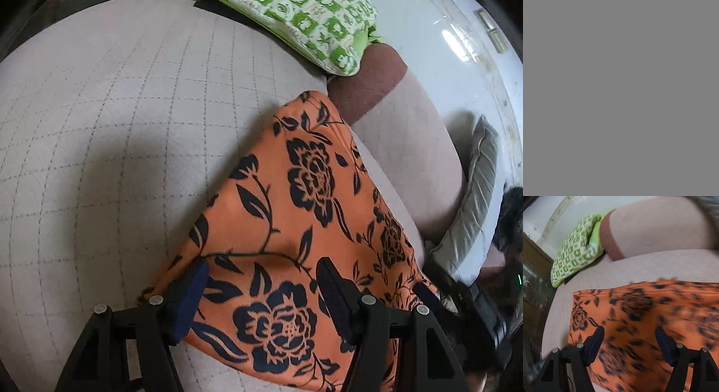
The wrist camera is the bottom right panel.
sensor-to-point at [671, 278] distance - 21 centimeters
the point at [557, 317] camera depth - 39 centimeters
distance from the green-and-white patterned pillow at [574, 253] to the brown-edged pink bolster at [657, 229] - 35 centimeters
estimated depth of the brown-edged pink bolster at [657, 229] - 23 centimeters
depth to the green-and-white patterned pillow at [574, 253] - 35 centimeters
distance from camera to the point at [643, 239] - 27 centimeters
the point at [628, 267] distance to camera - 32 centimeters
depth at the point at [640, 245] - 29 centimeters
